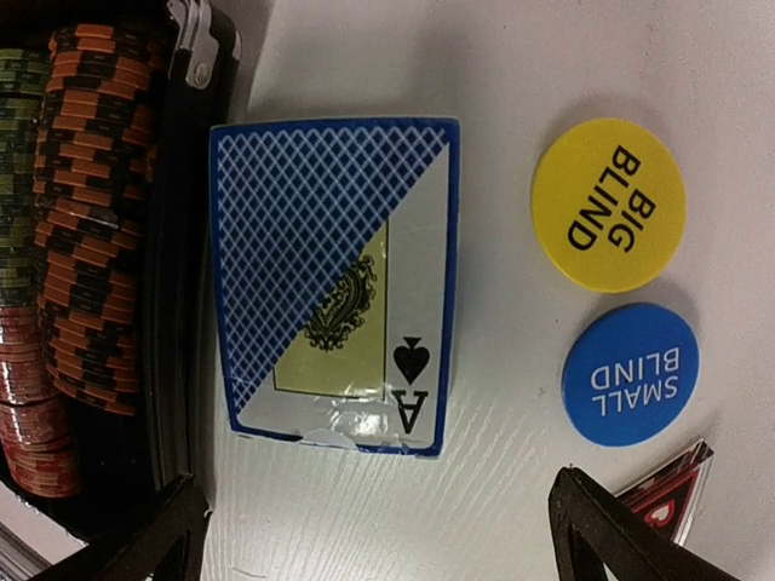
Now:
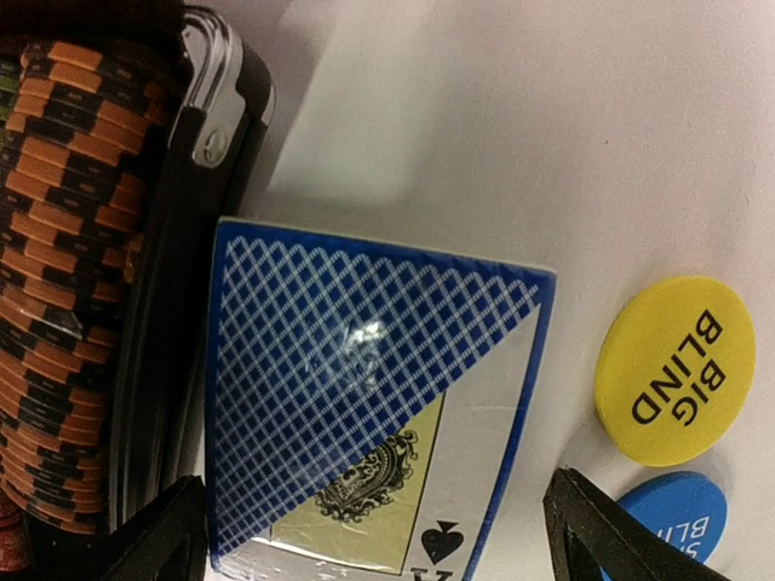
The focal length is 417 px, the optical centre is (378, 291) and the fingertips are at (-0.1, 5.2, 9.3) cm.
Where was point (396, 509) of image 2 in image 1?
[368, 329]
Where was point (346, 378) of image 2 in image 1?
[313, 221]
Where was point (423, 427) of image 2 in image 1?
[376, 251]
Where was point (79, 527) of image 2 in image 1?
[121, 407]
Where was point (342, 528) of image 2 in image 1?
[328, 357]
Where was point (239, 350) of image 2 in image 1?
[234, 218]
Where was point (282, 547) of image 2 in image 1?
[285, 388]
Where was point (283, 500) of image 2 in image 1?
[280, 339]
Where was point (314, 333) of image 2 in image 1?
[286, 192]
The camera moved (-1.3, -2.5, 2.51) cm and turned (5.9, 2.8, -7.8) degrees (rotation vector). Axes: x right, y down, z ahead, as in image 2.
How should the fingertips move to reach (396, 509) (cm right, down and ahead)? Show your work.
In image 1: (368, 329)
Lens distortion: too large to triangulate
Estimated depth ~ 7.7 cm
Right of the camera ~ 0.4 cm
Down from the camera ~ 4.5 cm
Offset = (right, down, depth) - fingertips = (0.4, 4.5, 7.7) - (-0.1, 5.2, 9.3) = (0.5, -0.7, -1.6) cm
Between the fingers? maybe
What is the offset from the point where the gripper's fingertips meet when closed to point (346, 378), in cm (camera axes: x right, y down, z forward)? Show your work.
In image 1: (313, 221)
Lens distortion: small
Corrected for the turn = (313, 221) rotated by (-5.9, -2.8, 7.8) degrees = (300, 255)
Parallax in y = 255 - 378 = -123 px
Pixels from centre = 255 - 291 = -36 px
Depth = (focal length * move down - pixels from centre * move ahead) / parallax = (417 * (-2.5) - (-36) * 2.51) / (-123) = (-1042.5 - (-90.36)) / (-123) = -952.14 / (-123) = 7.7 cm
Right of the camera = (x - centre x) * depth / focal length = (346 - 378) * 7.7 / 417 = -0.6 cm
Down from the camera = (y - centre y) * depth / focal length = (378 - 291) * 7.7 / 417 = 1.6 cm
Offset = (right, down, depth) - fingertips = (-0.6, 1.6, 7.7) - (-0.1, 5.2, 9.3) = (-0.5, -3.6, -1.6) cm
Between the fingers? no
